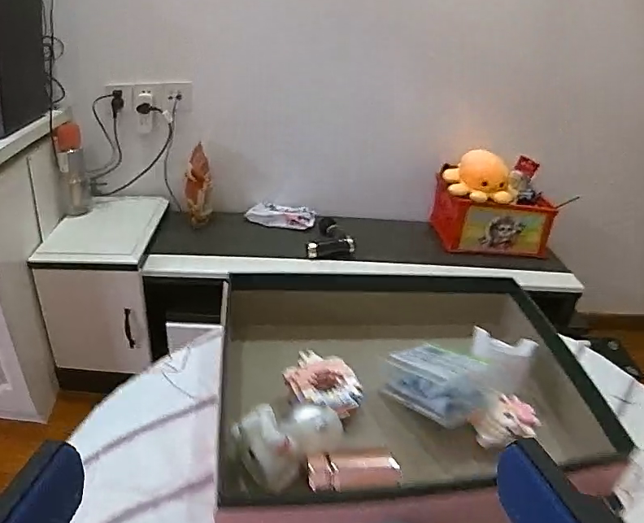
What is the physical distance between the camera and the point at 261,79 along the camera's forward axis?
52.56 inches

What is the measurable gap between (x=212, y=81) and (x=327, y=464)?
49.33 inches

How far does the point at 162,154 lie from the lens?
140.3cm

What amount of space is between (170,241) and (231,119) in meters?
0.39

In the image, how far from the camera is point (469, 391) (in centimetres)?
34.3

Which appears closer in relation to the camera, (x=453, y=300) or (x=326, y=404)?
(x=326, y=404)

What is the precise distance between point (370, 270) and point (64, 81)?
3.373ft

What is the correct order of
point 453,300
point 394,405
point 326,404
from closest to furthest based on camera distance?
point 326,404
point 394,405
point 453,300

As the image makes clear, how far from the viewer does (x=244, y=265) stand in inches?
47.64

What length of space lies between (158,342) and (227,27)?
87.5 cm

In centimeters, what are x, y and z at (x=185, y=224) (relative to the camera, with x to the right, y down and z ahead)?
(-38.6, -10.7, 138.9)

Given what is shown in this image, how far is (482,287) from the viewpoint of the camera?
0.48m

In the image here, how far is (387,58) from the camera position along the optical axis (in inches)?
52.46

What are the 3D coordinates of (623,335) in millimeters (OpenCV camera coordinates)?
(1269, 284, 1812)

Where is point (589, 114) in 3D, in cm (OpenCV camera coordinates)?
(88.3, -49.5, 143.8)

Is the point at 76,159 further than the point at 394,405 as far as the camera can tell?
Yes

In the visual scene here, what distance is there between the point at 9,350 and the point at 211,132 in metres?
0.81

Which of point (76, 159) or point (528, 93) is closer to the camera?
point (76, 159)

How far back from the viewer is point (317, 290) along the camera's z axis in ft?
1.50

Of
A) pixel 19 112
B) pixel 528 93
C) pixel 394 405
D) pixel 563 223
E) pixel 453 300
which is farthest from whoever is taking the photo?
pixel 563 223

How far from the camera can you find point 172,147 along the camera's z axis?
139.6cm

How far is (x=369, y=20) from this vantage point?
127.8 cm

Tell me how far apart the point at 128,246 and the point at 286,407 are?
0.95 meters
